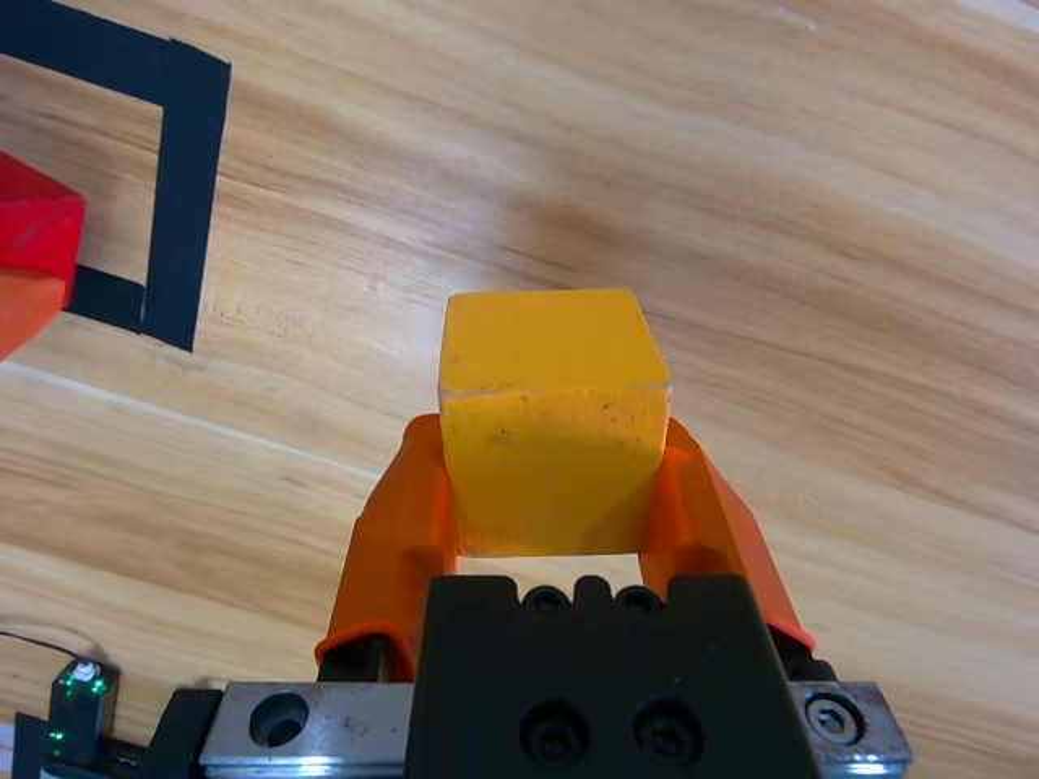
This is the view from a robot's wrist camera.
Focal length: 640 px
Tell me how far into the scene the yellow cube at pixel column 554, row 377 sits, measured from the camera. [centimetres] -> Approximately 11.0 cm.
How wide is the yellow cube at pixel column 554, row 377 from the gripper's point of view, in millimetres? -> Close to 39 mm.
